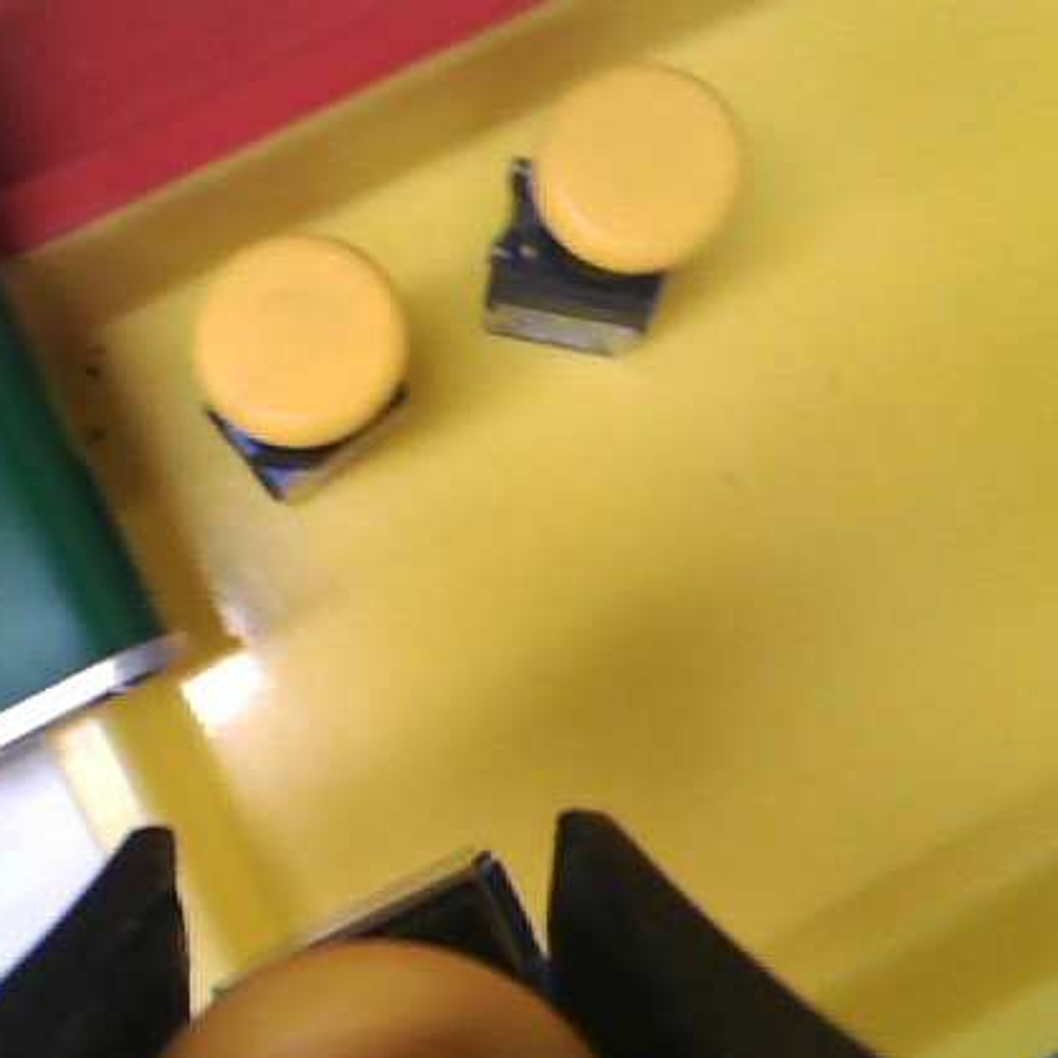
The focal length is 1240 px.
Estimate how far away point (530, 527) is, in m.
0.291
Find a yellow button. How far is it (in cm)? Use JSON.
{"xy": [299, 327], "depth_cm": 21.7}
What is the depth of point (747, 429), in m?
0.295
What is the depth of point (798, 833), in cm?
28.7
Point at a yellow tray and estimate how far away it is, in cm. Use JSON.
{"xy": [801, 583], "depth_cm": 29.1}
